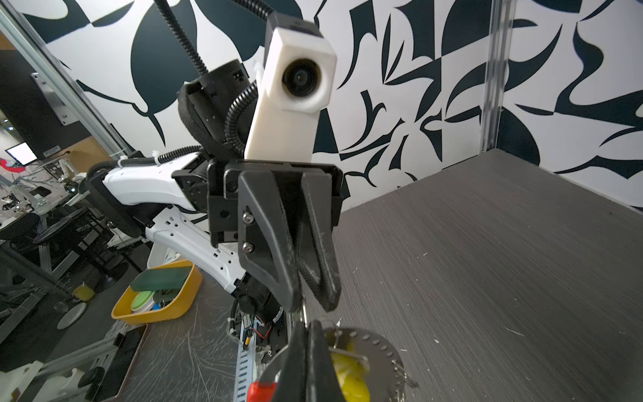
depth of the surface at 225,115 around 0.198 metres
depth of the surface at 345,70 around 0.588 metres
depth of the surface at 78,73 around 0.512 metres
